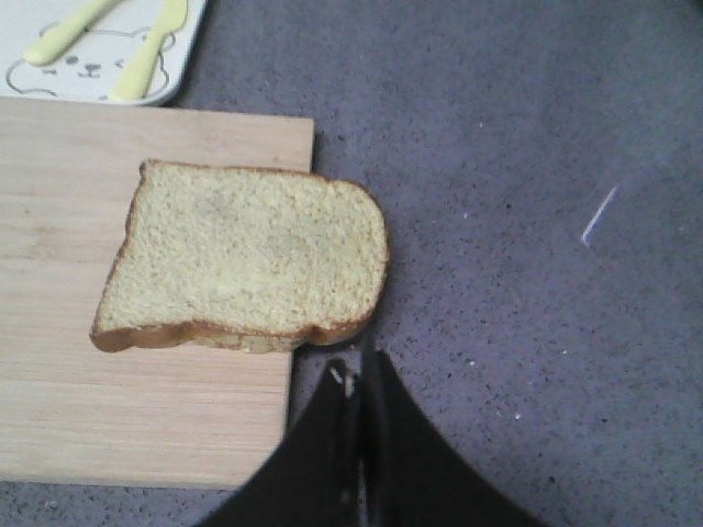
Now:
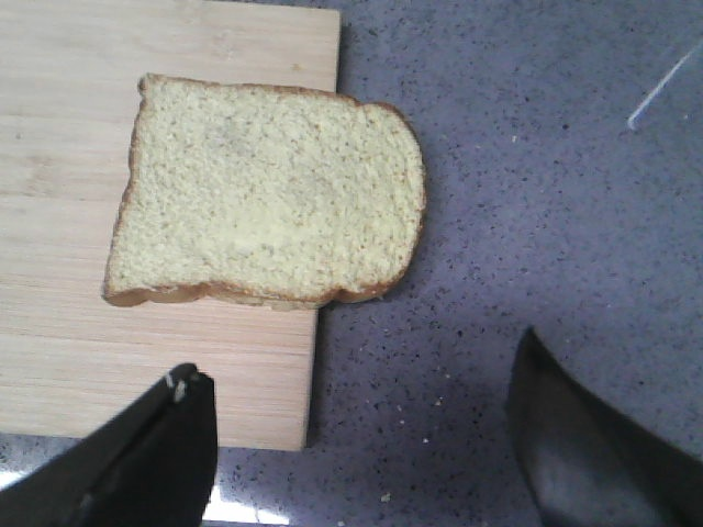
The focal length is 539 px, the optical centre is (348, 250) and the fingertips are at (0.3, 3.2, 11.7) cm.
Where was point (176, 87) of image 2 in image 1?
[172, 168]
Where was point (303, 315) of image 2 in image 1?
[279, 357]
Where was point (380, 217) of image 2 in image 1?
[349, 267]
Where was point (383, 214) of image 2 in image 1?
[352, 265]
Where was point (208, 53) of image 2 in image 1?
[201, 149]
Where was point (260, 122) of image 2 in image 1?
[244, 194]
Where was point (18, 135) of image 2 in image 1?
[27, 211]
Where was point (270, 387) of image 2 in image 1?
[246, 423]
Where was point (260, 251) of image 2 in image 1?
[240, 295]
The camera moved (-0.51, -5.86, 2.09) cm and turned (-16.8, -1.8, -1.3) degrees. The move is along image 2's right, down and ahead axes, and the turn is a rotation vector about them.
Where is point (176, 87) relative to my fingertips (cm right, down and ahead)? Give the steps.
Match in image 1: (172, 168)
Lens distortion: small
With the camera's turn undone = (172, 168) rotated by (16.8, 1.8, 1.3) degrees = (179, -9)
Disparity in y = -9 − 87 = -96 px
Pixels from centre = -9 − 250 = -259 px
Depth = (focal length × move down − pixels from centre × move ahead) / disparity = (539 × (-5.86) − (-259) × 2.09) / (-96) = (-3158.54 − (-541.31)) / (-96) = -2617.23 / (-96) = 27.3 cm
Right of the camera = (x − centre x) × depth / focal length = (176 − 348) × 27.3 / 539 = -8.7 cm
Down from the camera = (y − centre y) × depth / focal length = (87 − 250) × 27.3 / 539 = -8.3 cm
Offset = (right, down, depth) − fingertips = (-8.7, -8.3, 27.3) − (0.3, 3.2, 11.7) = (-9.0, -11.5, 15.6) cm
Between the fingers? no
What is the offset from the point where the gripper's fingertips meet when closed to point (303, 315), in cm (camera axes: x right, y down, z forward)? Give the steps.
Match in image 1: (279, 357)
Lens distortion: small
With the camera's turn undone = (279, 357) rotated by (16.8, 1.8, 1.3) degrees = (297, 196)
Disparity in y = 196 − 315 = -119 px
Pixels from centre = 196 − 250 = -54 px
Depth = (focal length × move down − pixels from centre × move ahead) / disparity = (539 × (-5.86) − (-54) × 2.09) / (-119) = (-3158.54 − (-112.86)) / (-119) = -3045.68 / (-119) = 25.6 cm
Right of the camera = (x − centre x) × depth / focal length = (303 − 348) × 25.6 / 539 = -2.1 cm
Down from the camera = (y − centre y) × depth / focal length = (315 − 250) × 25.6 / 539 = 3.1 cm
Offset = (right, down, depth) − fingertips = (-2.1, 3.1, 25.6) − (0.3, 3.2, 11.7) = (-2.4, -0.1, 13.9) cm
Between the fingers? no
